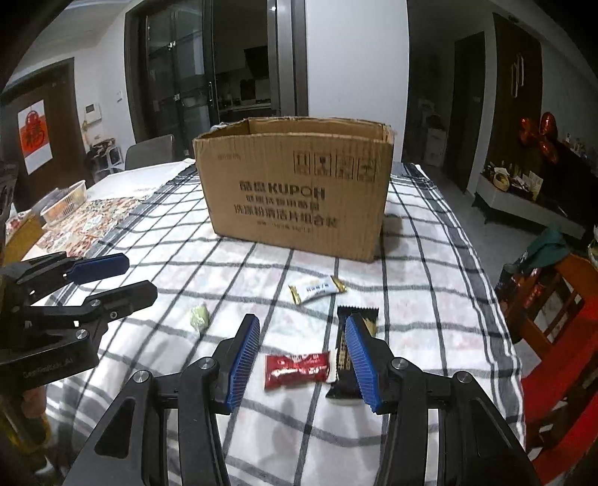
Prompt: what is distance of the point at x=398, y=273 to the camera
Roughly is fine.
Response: 0.26 meters

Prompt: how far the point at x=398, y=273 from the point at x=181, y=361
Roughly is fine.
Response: 0.26 meters

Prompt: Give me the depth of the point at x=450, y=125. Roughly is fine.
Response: 2.38 meters

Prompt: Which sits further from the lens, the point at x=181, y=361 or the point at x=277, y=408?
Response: the point at x=181, y=361

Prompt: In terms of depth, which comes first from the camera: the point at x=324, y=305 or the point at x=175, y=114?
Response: the point at x=324, y=305

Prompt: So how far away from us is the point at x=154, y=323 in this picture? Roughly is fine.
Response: 0.21 meters

